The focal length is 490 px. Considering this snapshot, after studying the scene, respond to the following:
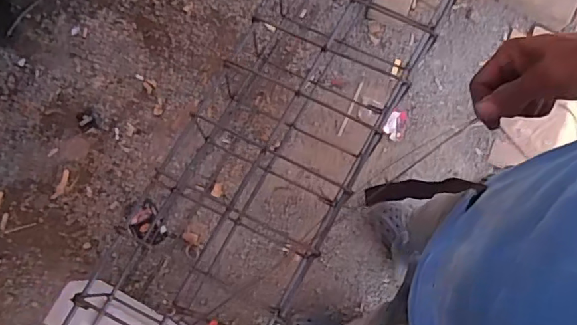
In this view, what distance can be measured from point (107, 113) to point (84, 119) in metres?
0.063

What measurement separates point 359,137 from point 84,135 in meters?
0.740

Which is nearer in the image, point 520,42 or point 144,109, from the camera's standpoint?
point 520,42

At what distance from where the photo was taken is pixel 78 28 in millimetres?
1359

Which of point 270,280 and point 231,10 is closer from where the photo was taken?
point 270,280

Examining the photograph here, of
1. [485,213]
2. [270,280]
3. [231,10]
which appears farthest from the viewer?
[231,10]

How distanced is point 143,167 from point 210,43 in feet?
1.274

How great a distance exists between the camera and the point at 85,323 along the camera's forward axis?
1030 mm

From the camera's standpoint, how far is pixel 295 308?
47.87 inches

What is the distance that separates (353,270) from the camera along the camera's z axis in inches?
49.58

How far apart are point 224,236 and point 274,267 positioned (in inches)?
6.16

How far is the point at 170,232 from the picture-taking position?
4.151 feet

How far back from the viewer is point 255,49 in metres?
1.358

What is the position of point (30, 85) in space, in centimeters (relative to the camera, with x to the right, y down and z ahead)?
(-69.5, -20.7, 132.5)

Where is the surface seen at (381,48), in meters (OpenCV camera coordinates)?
(0.258, -0.317, 1.371)

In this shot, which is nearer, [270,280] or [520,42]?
[520,42]

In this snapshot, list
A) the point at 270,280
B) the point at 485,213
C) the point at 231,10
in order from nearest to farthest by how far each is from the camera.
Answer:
1. the point at 485,213
2. the point at 270,280
3. the point at 231,10

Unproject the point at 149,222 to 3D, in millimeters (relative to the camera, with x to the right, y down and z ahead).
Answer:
(-362, 157, 1273)

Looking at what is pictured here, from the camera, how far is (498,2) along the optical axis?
4.613 ft

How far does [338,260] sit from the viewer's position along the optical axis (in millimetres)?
1261

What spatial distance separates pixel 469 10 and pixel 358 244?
28.97 inches

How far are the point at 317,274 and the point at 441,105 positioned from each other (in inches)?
22.82

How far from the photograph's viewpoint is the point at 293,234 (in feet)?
4.184
